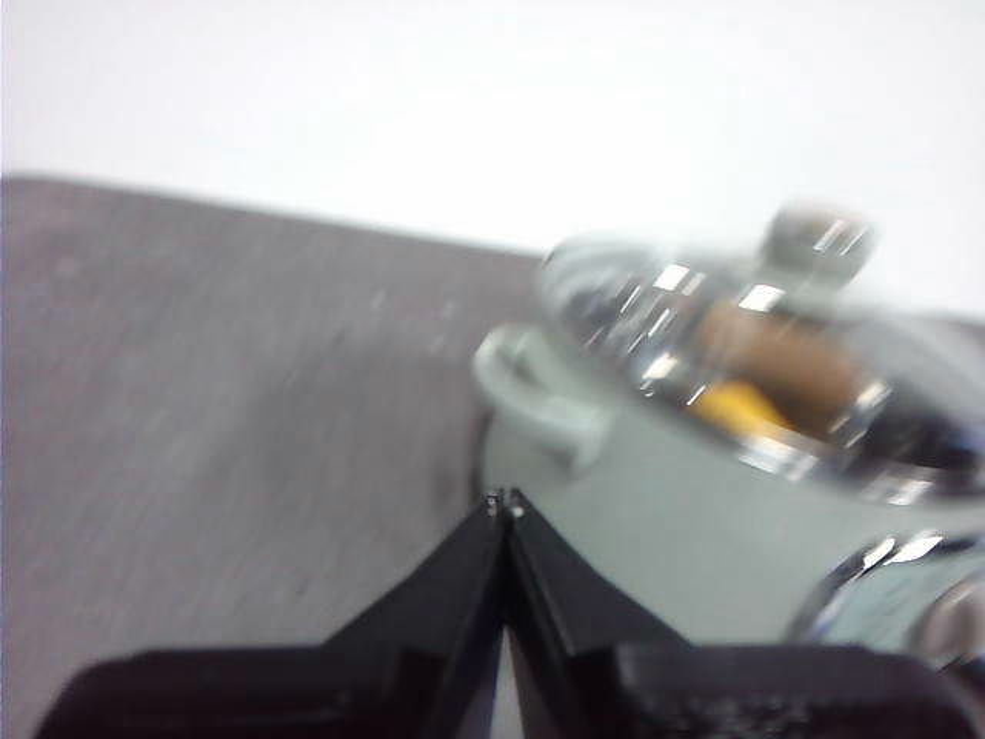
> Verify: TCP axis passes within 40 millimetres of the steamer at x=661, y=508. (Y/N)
N.
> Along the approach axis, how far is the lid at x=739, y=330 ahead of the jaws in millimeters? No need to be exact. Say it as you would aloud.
Two hundred eighty-four millimetres.
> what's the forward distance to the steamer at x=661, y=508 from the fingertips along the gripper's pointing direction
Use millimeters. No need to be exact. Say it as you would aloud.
One hundred sixteen millimetres.
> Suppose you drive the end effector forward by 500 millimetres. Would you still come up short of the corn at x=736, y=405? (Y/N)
N.
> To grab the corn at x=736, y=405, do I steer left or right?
Right.
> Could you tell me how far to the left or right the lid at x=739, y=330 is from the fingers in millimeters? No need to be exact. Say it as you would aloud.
Right: one hundred forty millimetres.
